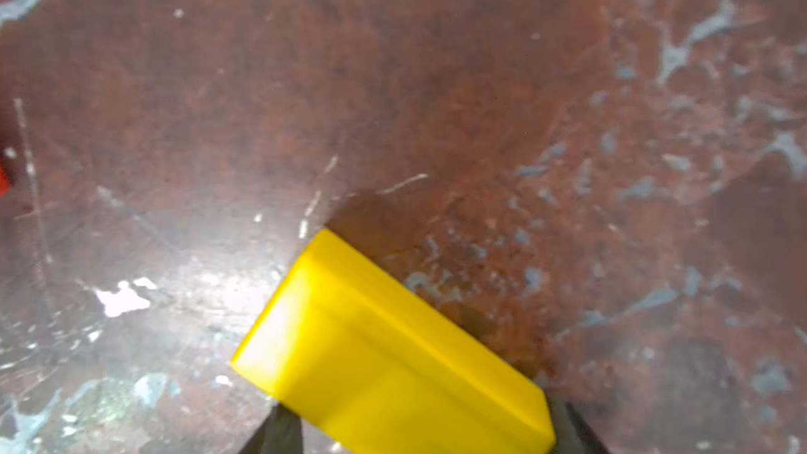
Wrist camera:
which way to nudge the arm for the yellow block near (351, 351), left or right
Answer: That's left.
